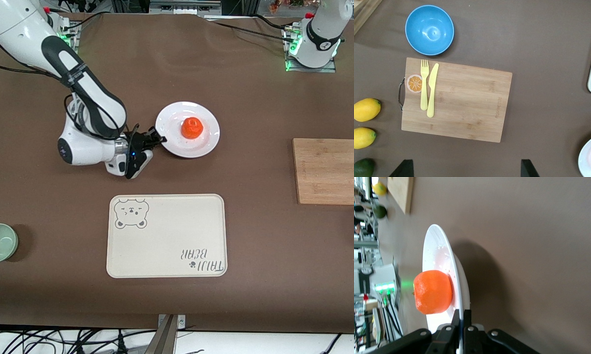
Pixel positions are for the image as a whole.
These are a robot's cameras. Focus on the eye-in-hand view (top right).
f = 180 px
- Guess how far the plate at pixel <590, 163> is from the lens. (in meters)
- About 0.618 meters.
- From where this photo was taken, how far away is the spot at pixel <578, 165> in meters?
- 0.605 meters, roughly.
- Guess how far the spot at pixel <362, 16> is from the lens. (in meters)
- Depth: 0.550 meters.
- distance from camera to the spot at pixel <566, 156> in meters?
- That's 0.626 meters.
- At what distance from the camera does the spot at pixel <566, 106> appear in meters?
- I'd estimate 0.600 meters.
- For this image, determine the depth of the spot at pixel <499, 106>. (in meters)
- Depth: 0.585 meters.
